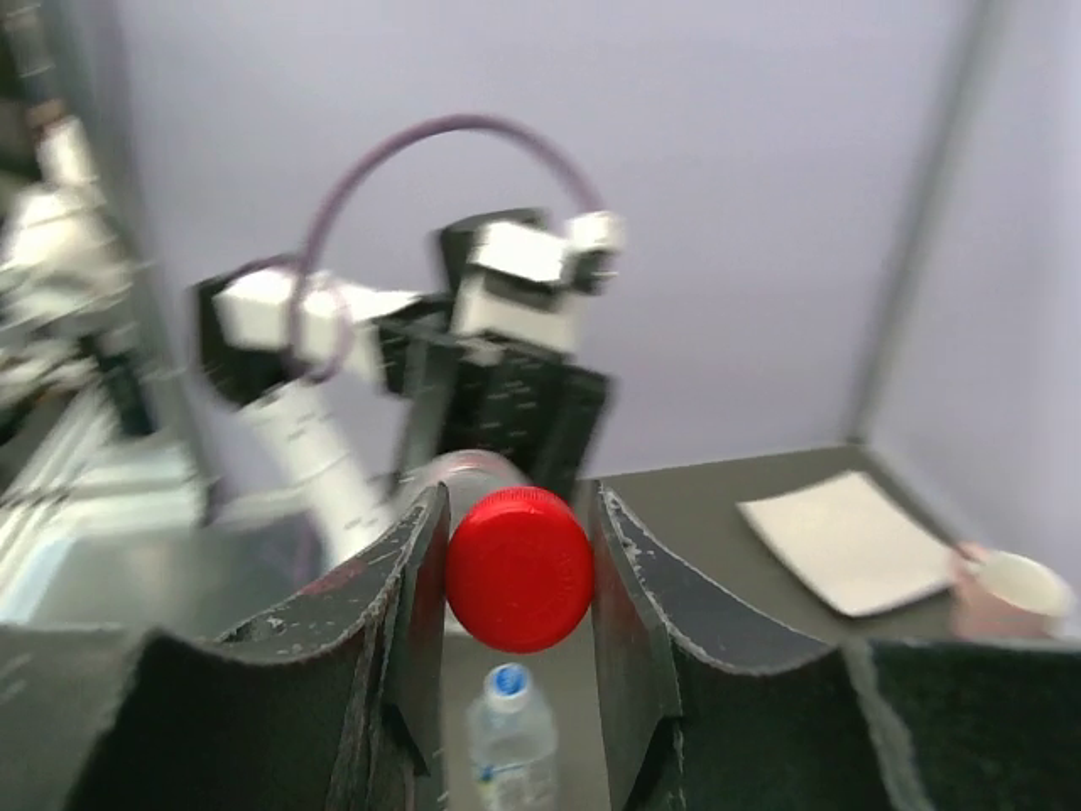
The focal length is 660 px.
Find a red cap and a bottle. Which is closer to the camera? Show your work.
Red cap: pixel (519, 556), depth ≈ 12.7 cm
Bottle: pixel (509, 722), depth ≈ 48.6 cm
Compare the depths: 12.7 < 48.6
Answer: red cap
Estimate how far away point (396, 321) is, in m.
0.455
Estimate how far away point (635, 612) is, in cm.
8.4
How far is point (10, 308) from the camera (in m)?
0.607
